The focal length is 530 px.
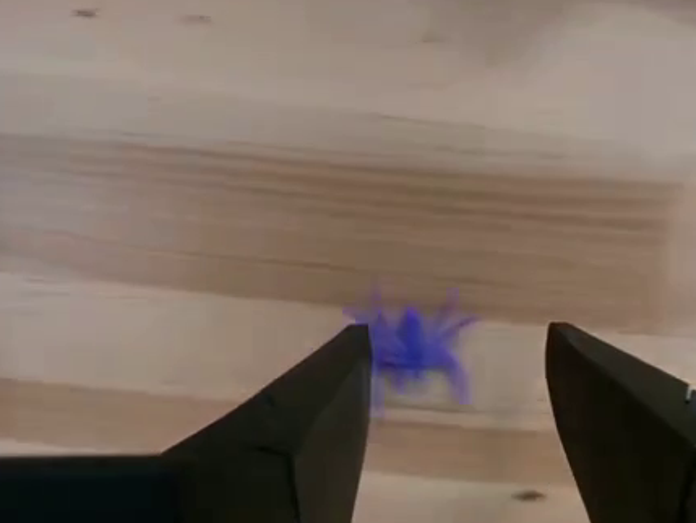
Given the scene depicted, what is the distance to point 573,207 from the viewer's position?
0.375 ft

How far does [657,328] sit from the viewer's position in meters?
0.119

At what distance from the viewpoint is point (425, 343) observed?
0.126 meters

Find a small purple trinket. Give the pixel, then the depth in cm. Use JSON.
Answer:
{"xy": [411, 340], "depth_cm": 12.6}

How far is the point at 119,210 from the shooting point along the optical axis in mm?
124

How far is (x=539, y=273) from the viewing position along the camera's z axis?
0.119m

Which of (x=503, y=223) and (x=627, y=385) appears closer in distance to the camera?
(x=627, y=385)

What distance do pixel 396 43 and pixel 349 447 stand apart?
3.15 inches

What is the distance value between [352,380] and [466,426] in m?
0.060

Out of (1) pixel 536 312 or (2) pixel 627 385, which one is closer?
(2) pixel 627 385

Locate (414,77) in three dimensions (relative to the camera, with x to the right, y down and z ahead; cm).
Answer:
(1.4, -3.9, 11.1)

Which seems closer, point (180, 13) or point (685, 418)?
point (685, 418)

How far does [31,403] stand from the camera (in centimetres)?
13.8

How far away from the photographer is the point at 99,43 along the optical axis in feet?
0.379

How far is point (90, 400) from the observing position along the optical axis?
5.39 inches

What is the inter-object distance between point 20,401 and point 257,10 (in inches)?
4.26

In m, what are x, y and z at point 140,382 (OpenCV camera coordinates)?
(-0.049, 0.029, 0.134)

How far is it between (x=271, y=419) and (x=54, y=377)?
9.2 cm
